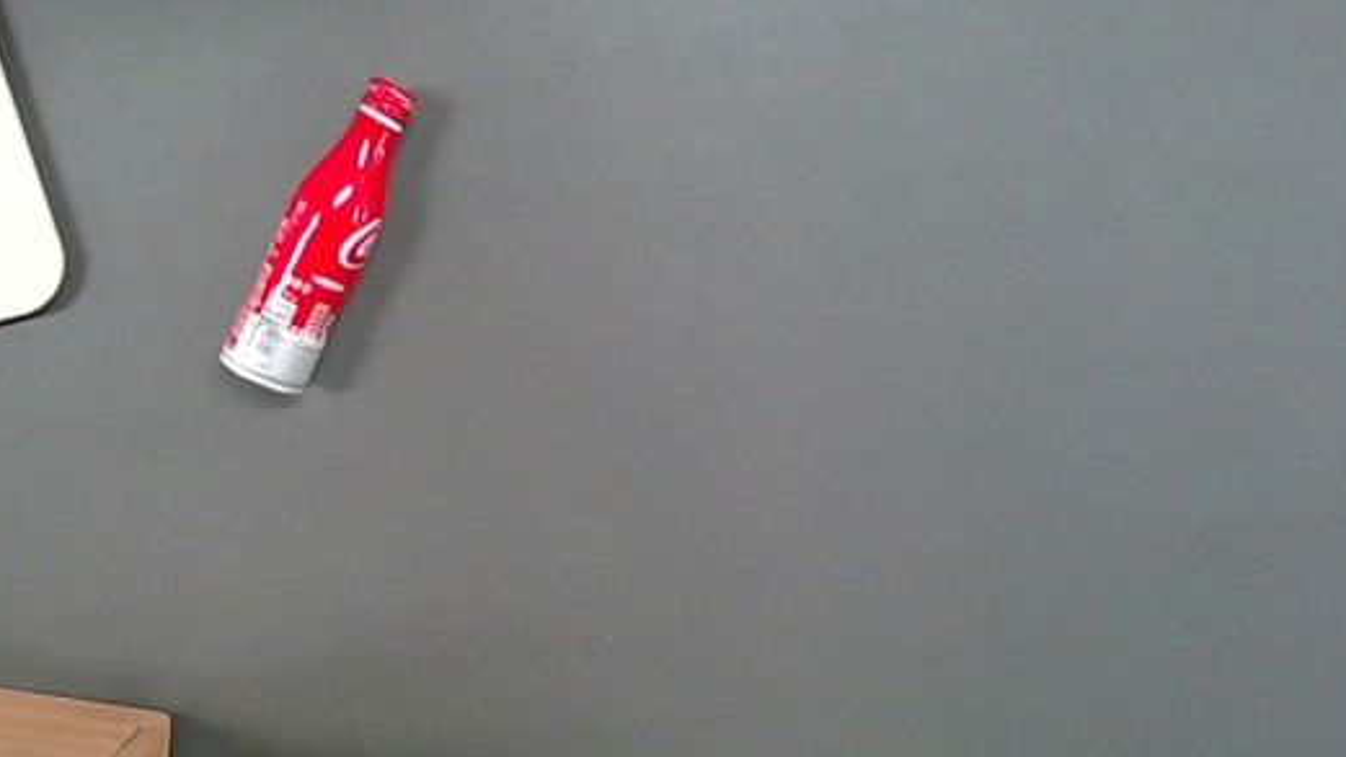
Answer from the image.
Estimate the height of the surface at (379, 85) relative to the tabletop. Around 25 mm
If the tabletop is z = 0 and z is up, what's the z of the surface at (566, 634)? Around 0 mm
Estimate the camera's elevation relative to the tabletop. Around 608 mm
